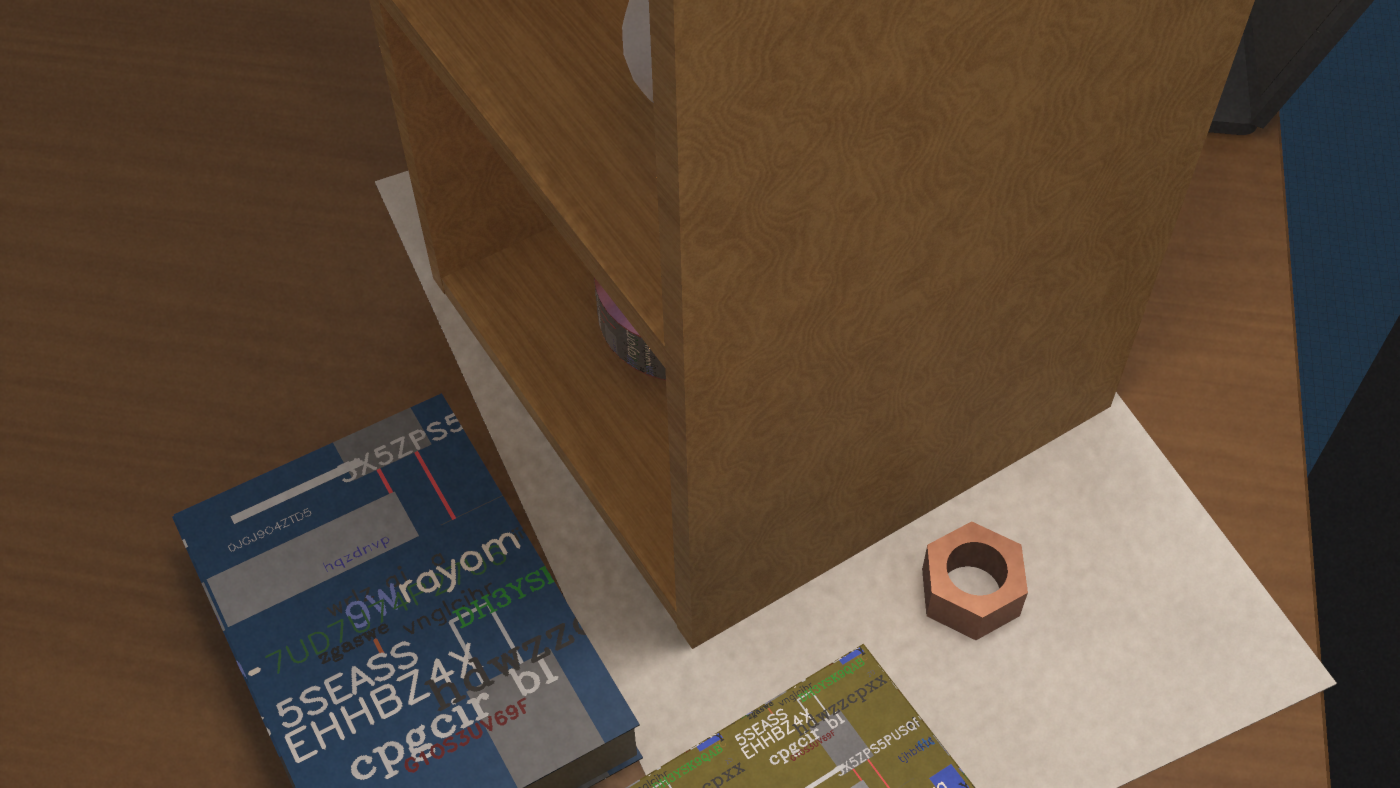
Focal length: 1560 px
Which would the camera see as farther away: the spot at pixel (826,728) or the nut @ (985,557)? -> nut @ (985,557)
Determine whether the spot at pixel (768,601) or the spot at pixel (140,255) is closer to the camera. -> spot at pixel (768,601)
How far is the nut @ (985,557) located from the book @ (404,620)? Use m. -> 0.237
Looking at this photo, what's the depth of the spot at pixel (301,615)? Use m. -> 0.609
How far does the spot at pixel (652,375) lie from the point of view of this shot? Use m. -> 0.694
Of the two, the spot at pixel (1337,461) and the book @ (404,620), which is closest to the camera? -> book @ (404,620)
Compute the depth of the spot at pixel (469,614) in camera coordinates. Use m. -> 0.609
